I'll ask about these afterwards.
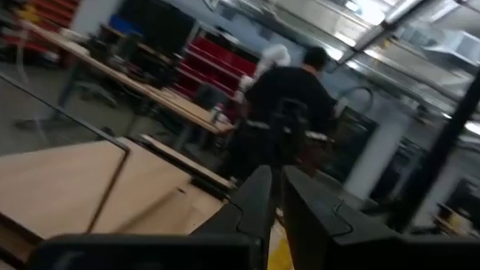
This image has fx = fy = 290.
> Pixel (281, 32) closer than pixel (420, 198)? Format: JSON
{"estimate": false}
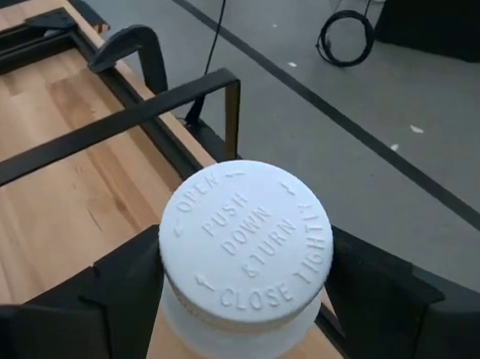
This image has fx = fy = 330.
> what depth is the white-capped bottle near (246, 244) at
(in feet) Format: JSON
{"estimate_ft": 0.3}
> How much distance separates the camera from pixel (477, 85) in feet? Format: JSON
{"estimate_ft": 5.8}
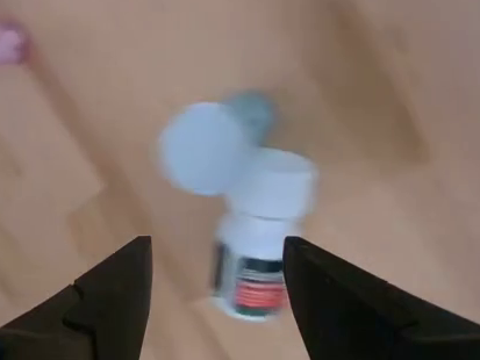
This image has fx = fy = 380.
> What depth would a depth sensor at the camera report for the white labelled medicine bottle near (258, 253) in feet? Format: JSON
{"estimate_ft": 0.4}
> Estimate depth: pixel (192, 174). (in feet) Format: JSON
{"estimate_ft": 0.4}
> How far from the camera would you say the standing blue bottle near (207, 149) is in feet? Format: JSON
{"estimate_ft": 0.4}
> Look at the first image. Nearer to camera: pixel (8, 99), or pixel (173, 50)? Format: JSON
{"estimate": "pixel (8, 99)"}
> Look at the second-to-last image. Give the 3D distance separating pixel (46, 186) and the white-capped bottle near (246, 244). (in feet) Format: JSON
{"estimate_ft": 1.0}
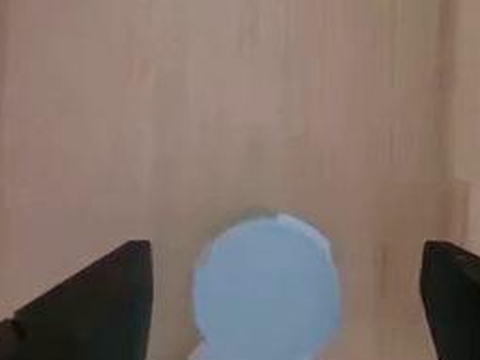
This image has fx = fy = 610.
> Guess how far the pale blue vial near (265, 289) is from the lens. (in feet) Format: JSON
{"estimate_ft": 0.3}
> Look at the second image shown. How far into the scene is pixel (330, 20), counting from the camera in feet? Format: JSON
{"estimate_ft": 5.6}
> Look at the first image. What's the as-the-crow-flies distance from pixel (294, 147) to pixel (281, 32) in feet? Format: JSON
{"estimate_ft": 14.3}
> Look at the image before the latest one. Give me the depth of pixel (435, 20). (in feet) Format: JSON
{"estimate_ft": 0.5}
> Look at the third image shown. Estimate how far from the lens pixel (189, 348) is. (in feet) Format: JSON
{"estimate_ft": 0.7}
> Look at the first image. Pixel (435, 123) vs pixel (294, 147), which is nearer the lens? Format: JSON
{"estimate": "pixel (294, 147)"}
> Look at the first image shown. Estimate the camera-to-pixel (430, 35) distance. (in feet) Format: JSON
{"estimate_ft": 11.6}
